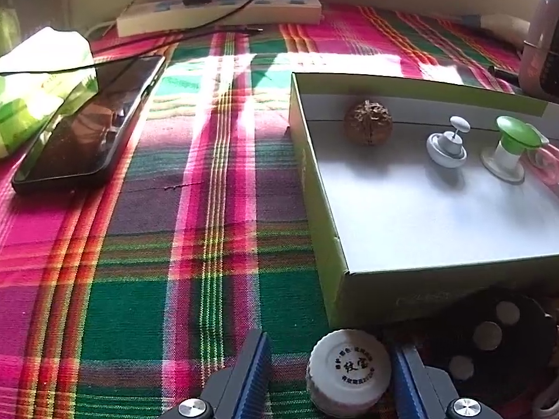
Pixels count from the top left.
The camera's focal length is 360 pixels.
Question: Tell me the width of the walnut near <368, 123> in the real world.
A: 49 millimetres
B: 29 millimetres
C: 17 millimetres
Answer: B

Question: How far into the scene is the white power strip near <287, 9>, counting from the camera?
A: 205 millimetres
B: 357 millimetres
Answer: B

